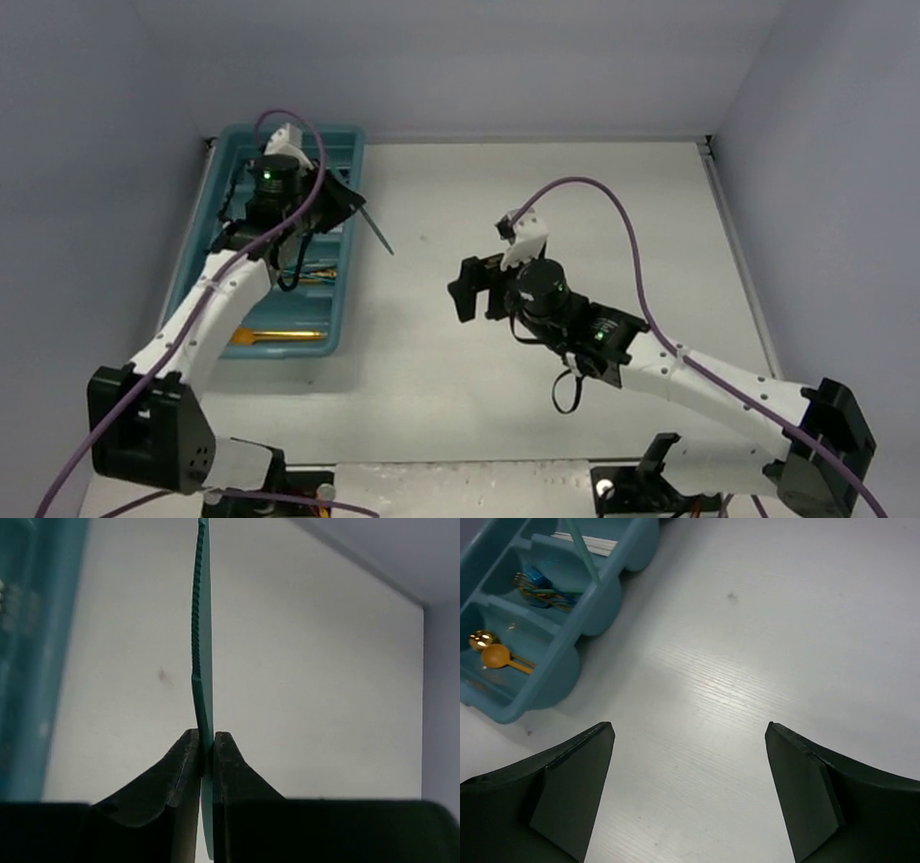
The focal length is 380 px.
What distance separates the spot at (447, 764) from the camera? Round it. Use a full sentence. Answer: The z-distance from the camera to the spot at (447, 764) is 77 cm.
What distance separates the spot at (12, 646) from the camera? Round it. Use a full sentence. Answer: The z-distance from the camera to the spot at (12, 646) is 24 cm.
What distance separates the spot at (390, 548) from the camera? Round it. Use a full sentence. Answer: The z-distance from the camera to the spot at (390, 548) is 64 cm.
What distance separates the spot at (321, 551) from the camera? Round it. Use a full sentence. Answer: The z-distance from the camera to the spot at (321, 551) is 58 cm.
What distance separates the spot at (345, 568) from the camera? Round it. Use a full sentence. Answer: The z-distance from the camera to the spot at (345, 568) is 62 cm.
What distance separates the spot at (389, 684) from the camera? Round it. Use a full sentence. Answer: The z-distance from the camera to the spot at (389, 684) is 69 cm.
Estimate the camera's range to the spot at (347, 656). Round it. Tell me briefly. Answer: The camera depth at the spot at (347, 656) is 61 cm.
Find the real distance, not the image one, between the spot at (447, 764) and the spot at (389, 684). Round it. Use a full sentence. Answer: A string stretched from the spot at (447, 764) to the spot at (389, 684) would measure 24 cm.
